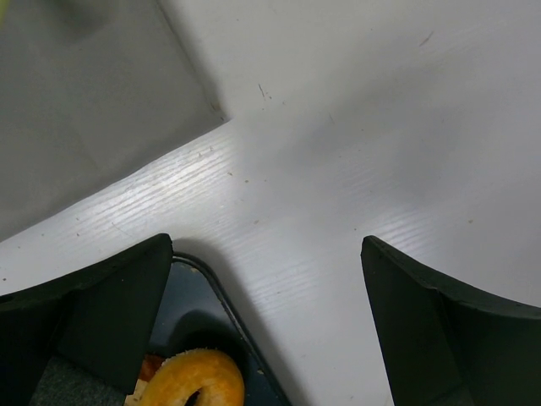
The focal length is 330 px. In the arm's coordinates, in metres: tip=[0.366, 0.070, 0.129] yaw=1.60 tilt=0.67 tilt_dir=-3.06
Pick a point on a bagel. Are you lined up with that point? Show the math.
Bagel: pixel (193, 381)
Spot straight below the gripper: (278, 195)
Gap right in the image ≈ -0.064 m
Gap up in the image ≈ -0.138 m
Image right, in the arm's axes = (cos(yaw), sin(yaw)) = (cos(1.60), sin(1.60)) = (-0.029, 1.000)
Image up, in the arm's axes = (-sin(yaw), cos(yaw)) = (-1.000, -0.029)
Move = gap right × image right + gap up × image up = -0.064 × (-0.029, 1.000) + (-0.138) × (-1.000, -0.029) = (0.140, -0.060) m
Goal = tip + move = (0.366, 0.070) + (0.140, -0.060) = (0.506, 0.010) m
Distance to move = √(0.140² + (-0.060)²) = 0.152 m
Lined up (within 0.02 m)? 0.152 ≥ 0.02, so no
